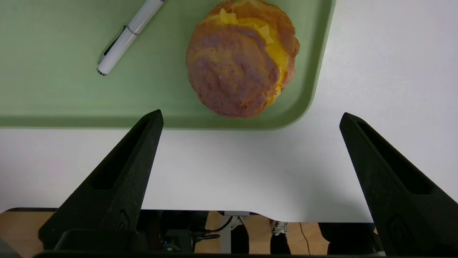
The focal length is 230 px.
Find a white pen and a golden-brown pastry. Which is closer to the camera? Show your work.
White pen: at (118, 47), depth ≈ 17.4 cm
Golden-brown pastry: at (244, 47), depth ≈ 13.0 cm
Comparison: 13.0 < 17.4
Answer: golden-brown pastry
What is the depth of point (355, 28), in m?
0.173
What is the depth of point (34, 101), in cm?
21.0
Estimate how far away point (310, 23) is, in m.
0.171
